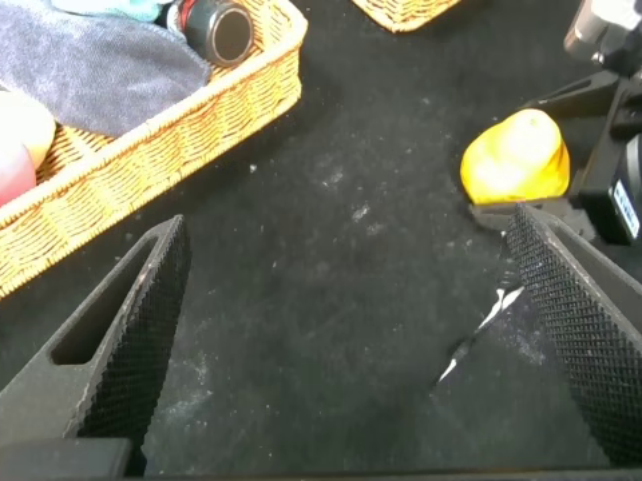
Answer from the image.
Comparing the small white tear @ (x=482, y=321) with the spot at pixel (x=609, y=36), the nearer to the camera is the spot at pixel (x=609, y=36).
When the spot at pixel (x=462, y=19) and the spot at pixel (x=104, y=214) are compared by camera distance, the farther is the spot at pixel (x=462, y=19).
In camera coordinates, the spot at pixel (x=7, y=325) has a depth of 27.2 cm.
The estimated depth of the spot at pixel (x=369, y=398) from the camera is 26.9 cm.
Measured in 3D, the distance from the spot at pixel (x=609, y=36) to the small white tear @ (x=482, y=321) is 17.9 cm.
